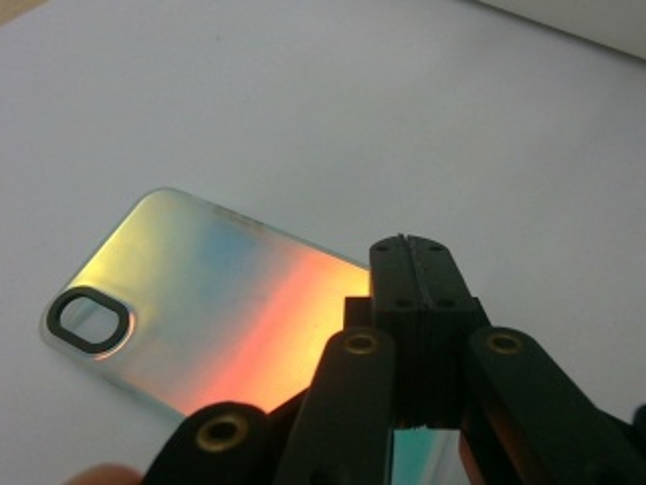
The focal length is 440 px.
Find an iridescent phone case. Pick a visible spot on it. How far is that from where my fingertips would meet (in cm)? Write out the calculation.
Where the fingertips would meet: pixel (406, 272), depth ≈ 11.4 cm
Iridescent phone case: pixel (194, 312), depth ≈ 16.8 cm
Forward = object depth − fingertip depth = 16.8 − 11.4 = 5.4 cm
Right of the fingertips ≈ -7.7 cm
Down from the fingertips ≈ 1.9 cm
Distance = √(forward² + right² + down²) = √(5.4² + (-7.7)² + 1.9²) = 9.6 cm
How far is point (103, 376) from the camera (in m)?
0.156
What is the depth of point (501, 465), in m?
0.062
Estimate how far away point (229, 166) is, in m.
0.205
